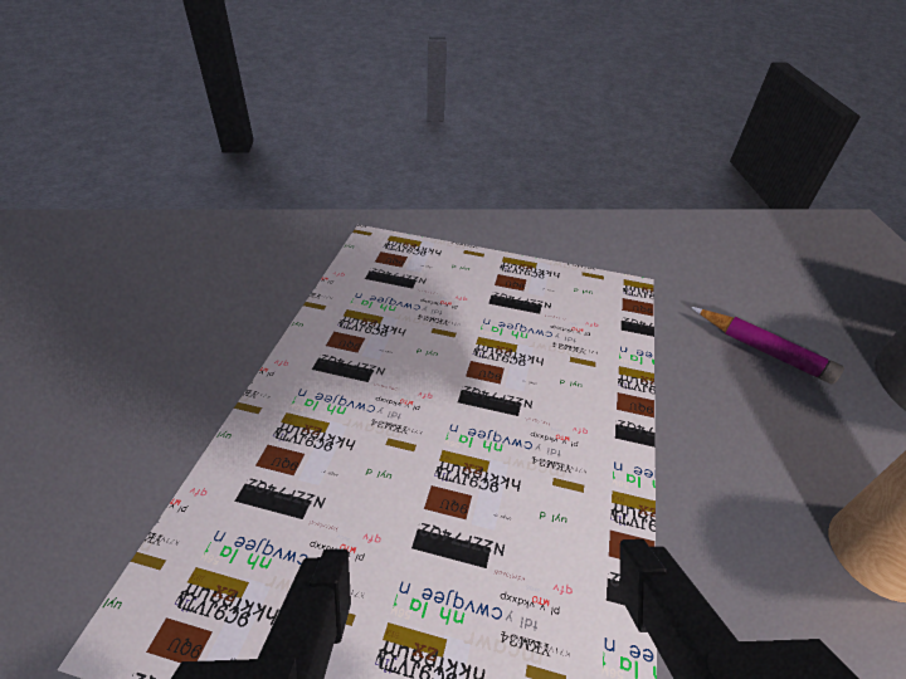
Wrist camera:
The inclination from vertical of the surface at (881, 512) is 0°.
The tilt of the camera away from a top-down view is 45°.
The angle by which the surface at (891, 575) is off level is 90°.
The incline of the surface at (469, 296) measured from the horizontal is 0°.
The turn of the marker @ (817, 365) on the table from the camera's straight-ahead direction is 54°.
